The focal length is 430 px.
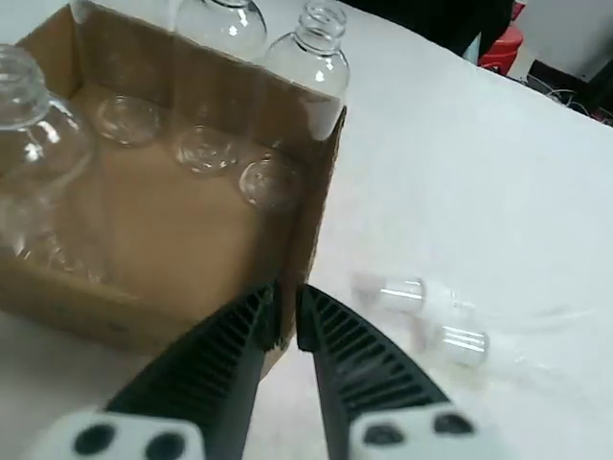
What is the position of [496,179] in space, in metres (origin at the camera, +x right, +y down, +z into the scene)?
(0.145, -0.040, 0.345)

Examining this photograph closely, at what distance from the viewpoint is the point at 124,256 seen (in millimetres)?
225

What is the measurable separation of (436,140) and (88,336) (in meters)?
0.282

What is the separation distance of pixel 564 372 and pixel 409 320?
3.99 inches

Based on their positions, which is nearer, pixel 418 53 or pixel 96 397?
pixel 96 397

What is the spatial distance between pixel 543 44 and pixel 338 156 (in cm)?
198.8

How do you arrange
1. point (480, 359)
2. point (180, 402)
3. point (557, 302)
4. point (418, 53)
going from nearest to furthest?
point (180, 402) < point (480, 359) < point (557, 302) < point (418, 53)

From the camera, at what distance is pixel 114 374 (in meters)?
0.191

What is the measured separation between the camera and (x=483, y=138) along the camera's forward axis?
0.372 meters

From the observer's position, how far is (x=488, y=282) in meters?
0.281

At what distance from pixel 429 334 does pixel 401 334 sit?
17mm

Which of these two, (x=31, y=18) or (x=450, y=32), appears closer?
(x=31, y=18)

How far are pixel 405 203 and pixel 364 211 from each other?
3.5 cm

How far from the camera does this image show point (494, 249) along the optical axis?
0.981 ft

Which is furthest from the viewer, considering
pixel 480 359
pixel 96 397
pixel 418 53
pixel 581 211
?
pixel 418 53

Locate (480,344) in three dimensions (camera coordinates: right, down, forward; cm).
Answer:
(9.6, 6.6, 25.0)

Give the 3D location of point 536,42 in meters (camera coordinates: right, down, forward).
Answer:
(0.959, -0.811, 1.872)

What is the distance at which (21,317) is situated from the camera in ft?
0.626

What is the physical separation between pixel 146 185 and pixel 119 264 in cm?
5.3

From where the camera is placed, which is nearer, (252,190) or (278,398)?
(278,398)

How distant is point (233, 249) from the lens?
24.4cm

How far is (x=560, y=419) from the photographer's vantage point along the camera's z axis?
9.43 inches

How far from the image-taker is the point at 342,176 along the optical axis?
29.7cm
